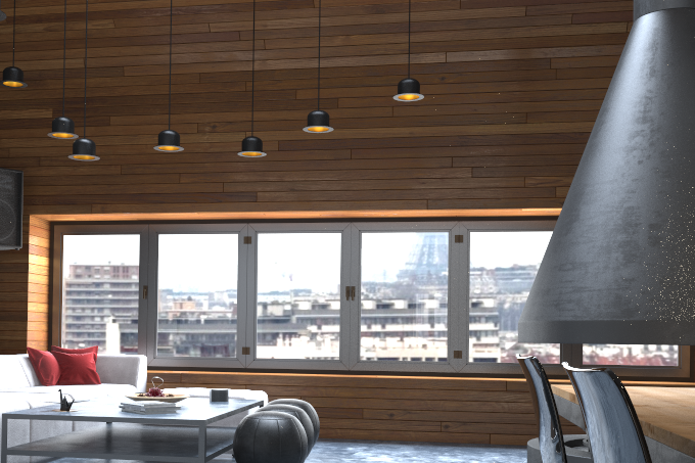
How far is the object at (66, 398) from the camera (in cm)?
506.4
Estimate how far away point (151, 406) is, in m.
5.046
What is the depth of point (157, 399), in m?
5.556
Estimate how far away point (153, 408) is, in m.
5.087
